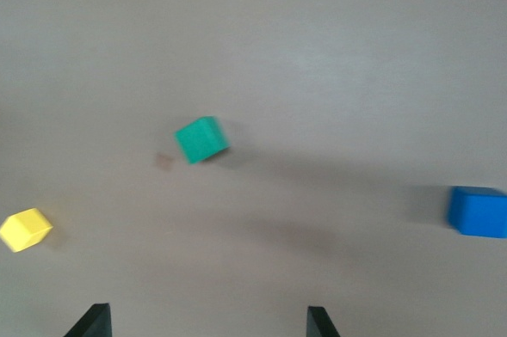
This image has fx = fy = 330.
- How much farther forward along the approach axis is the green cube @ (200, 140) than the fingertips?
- 0.289 meters.
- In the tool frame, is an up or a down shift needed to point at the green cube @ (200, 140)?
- Up.
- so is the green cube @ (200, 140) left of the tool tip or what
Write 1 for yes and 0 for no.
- 1
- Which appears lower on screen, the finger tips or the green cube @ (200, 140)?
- The finger tips.
